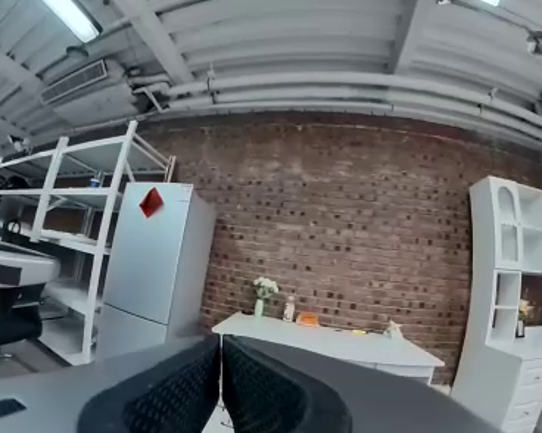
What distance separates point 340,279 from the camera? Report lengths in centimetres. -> 159.2cm
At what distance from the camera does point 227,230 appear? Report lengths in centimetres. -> 177.2cm
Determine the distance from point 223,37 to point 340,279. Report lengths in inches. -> 84.2in
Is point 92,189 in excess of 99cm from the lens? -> yes
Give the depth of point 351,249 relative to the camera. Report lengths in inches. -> 64.4in
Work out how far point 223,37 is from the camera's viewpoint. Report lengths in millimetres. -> 1580mm
